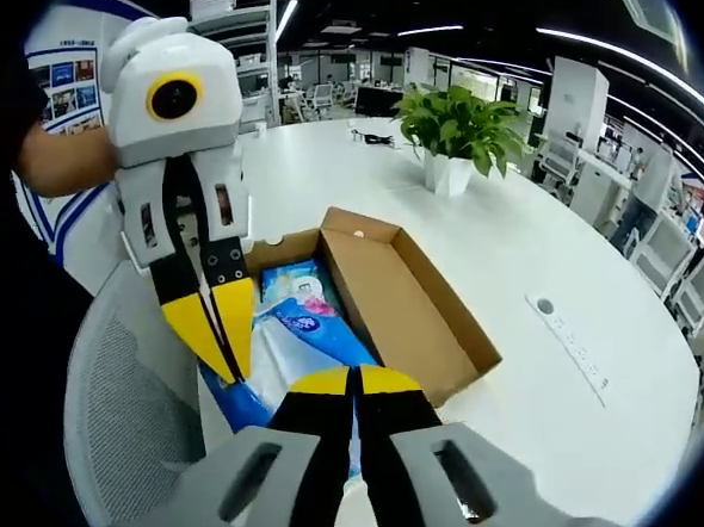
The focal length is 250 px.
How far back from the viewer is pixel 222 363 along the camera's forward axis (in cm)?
10.3

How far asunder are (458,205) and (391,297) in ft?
1.44

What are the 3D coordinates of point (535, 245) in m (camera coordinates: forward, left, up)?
(0.515, -0.464, 0.043)

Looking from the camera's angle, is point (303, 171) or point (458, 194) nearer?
point (458, 194)

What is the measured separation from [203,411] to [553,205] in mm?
1111

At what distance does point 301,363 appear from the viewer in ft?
0.41

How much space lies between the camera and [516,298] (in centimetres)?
39.7

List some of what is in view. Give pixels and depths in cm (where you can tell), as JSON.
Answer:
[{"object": "white table", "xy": [544, 379], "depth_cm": 27.3}, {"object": "open cardboard box", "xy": [414, 314], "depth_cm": 33.0}, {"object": "potted plant", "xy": [461, 123], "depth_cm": 51.9}, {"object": "blue soft pack", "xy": [312, 338], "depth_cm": 13.7}, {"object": "grey mesh chair", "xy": [121, 440]}]

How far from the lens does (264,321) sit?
13.9 centimetres

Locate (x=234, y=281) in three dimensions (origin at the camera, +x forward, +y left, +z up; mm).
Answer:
(113, 57, -9)

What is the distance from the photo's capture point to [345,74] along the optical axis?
17.594 feet

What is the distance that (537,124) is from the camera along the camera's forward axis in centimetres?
363.6

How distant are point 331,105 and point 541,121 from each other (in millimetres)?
4712

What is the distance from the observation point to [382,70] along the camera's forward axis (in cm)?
538.0

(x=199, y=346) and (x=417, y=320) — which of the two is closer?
(x=199, y=346)

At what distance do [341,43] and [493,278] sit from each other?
728.4cm

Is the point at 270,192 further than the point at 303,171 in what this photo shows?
No

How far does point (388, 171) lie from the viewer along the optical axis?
812 mm
